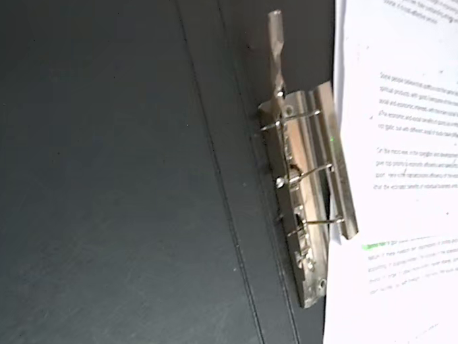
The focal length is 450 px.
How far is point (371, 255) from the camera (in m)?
0.263
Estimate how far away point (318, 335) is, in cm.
24.5
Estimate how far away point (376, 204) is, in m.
0.262
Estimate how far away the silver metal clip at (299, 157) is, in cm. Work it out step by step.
Actual size ≈ 3.3 cm
Edges: (270, 163), (341, 149)
Apparent size = √((341 - 270)² + (163 - 149)²) = 72 px
Distance from the camera = focal length · actual size / apparent size = 450 · 3.3 / 72 = 20.6 cm
